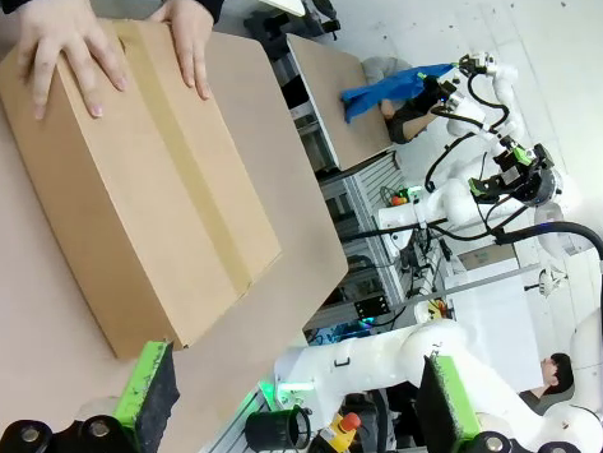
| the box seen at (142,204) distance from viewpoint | 42 cm. |
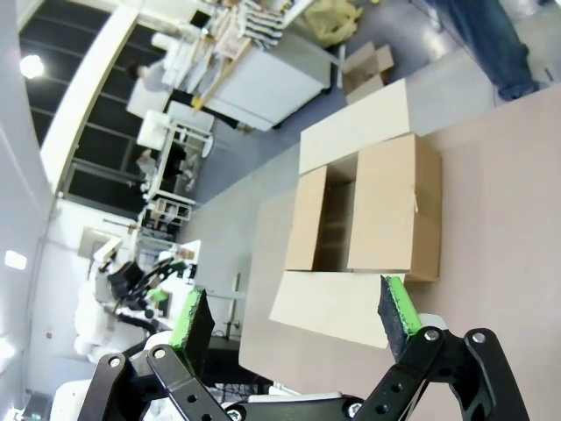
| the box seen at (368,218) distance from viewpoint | 57 cm. |
